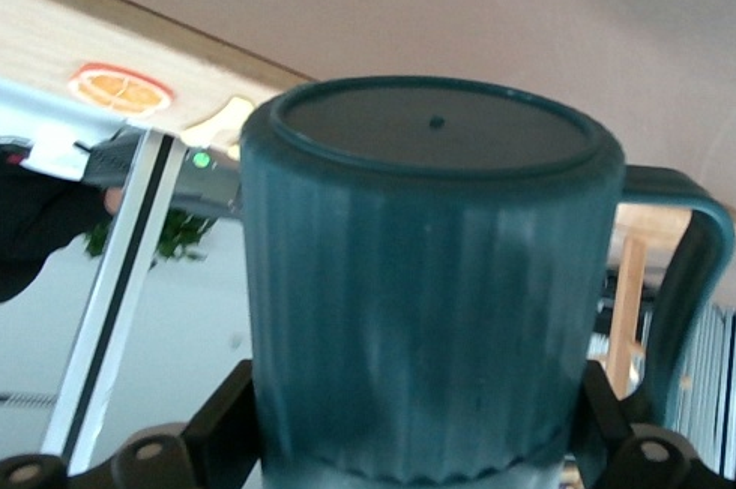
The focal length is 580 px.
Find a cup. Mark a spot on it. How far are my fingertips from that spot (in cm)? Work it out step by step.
Where the fingertips would meet: pixel (418, 400), depth ≈ 16.4 cm
Cup: pixel (428, 294), depth ≈ 9.2 cm
Forward = object depth − fingertip depth = 9.2 − 16.4 = -7.2 cm
Right of the fingertips ≈ 0.6 cm
Down from the fingertips ≈ -4.4 cm
Total distance = √(forward² + right² + down²) = √((-7.2)² + 0.6² + (-4.4)²) = 8.5 cm
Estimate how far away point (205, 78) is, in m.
0.35
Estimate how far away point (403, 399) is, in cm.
9.9
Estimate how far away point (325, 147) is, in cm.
9.2
